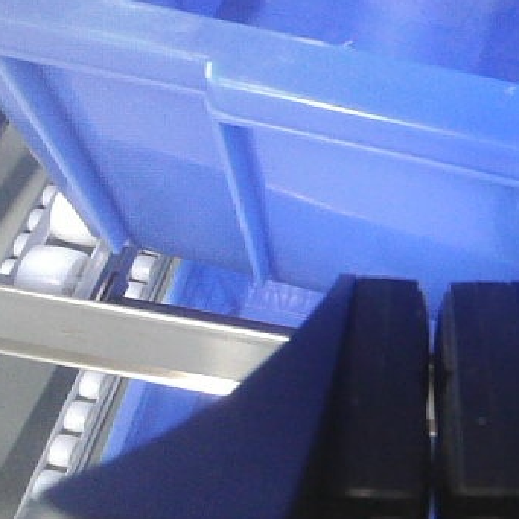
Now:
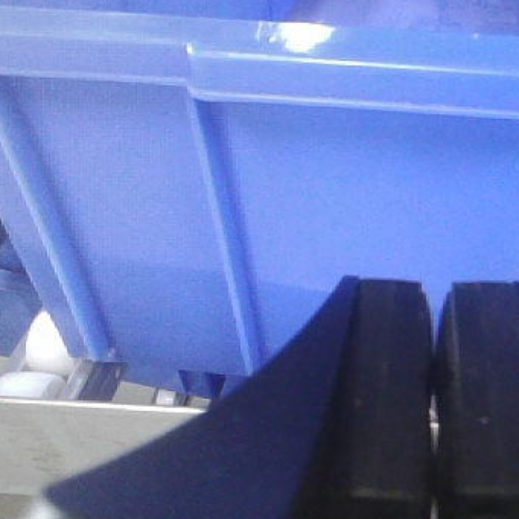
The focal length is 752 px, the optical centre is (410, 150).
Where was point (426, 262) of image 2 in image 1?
[434, 243]
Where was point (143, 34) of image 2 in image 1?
[162, 43]
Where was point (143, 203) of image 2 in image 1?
[162, 154]
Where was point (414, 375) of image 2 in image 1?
on the gripper
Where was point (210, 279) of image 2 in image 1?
[226, 216]
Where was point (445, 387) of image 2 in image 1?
on the gripper
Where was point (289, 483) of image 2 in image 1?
on the gripper
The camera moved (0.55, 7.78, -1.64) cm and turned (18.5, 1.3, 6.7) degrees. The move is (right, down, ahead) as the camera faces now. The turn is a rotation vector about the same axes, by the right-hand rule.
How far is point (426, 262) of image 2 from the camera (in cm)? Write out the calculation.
Match in image 1: (434, 243)
Lens distortion: small
Without the rotation = (434, 243) rotated by (-18.5, -1.3, -6.7) degrees = (445, 506)
Disparity in y = 506 - 262 = 244 px
Pixels from centre = 506 - 150 = 356 px
Depth = (focal length × move down - pixels from centre × move ahead) / disparity = (752 × 7.78 - 356 × (-1.64)) / 244 = (5850.56 - (-583.84)) / 244 = 6434.4 / 244 = 26.4 cm
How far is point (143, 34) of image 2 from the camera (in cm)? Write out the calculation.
Match in image 1: (162, 43)
Lens distortion: small
Without the rotation = (162, 43) rotated by (-18.5, -1.3, -6.7) degrees = (143, 319)
Disparity in y = 319 - 34 = 285 px
Pixels from centre = 319 - 150 = 169 px
Depth = (focal length × move down - pixels from centre × move ahead) / disparity = (752 × 7.78 - 169 × (-1.64)) / 285 = (5850.56 - (-277.16)) / 285 = 6127.72 / 285 = 21.5 cm
